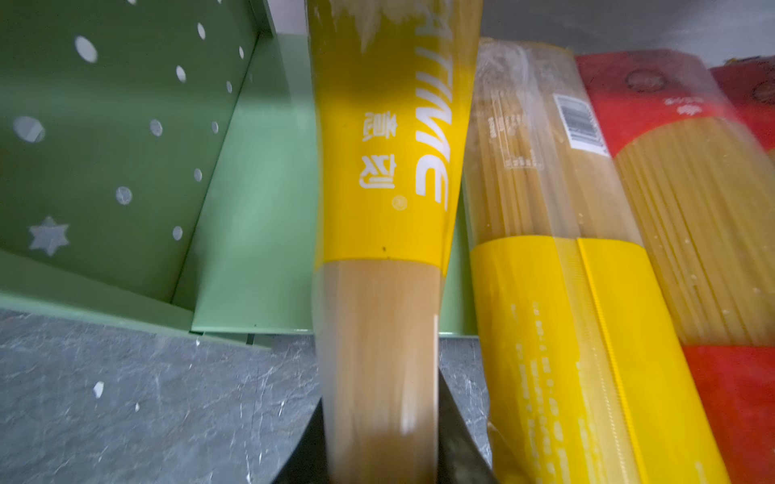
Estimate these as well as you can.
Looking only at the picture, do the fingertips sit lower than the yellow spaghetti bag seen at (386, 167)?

Yes.

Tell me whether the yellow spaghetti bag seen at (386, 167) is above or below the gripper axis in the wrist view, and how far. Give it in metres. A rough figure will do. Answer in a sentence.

Viewed through the wrist-mounted camera, the yellow spaghetti bag seen at (386, 167) is displaced vertically from the gripper's boresight by 0.07 m up.

